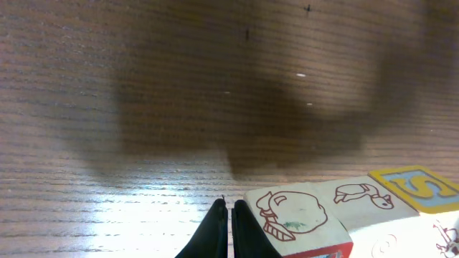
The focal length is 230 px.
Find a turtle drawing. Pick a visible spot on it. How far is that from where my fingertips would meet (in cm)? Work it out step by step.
Where the fingertips would meet: at (228, 212), depth ≈ 9.5 cm
Turtle drawing: at (292, 211), depth ≈ 8.6 cm
Ahead = object depth - fingertip depth = 8.6 - 9.5 = -0.9 cm
Right of the fingertips ≈ 2.4 cm
Down from the fingertips ≈ -0.3 cm
Distance = sqrt(ahead^2 + right^2 + down^2) = sqrt((-0.9)^2 + 2.4^2 + (-0.3)^2) = 2.6 cm
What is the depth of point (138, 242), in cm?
12.2
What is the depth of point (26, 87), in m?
0.10
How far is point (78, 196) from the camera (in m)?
0.11
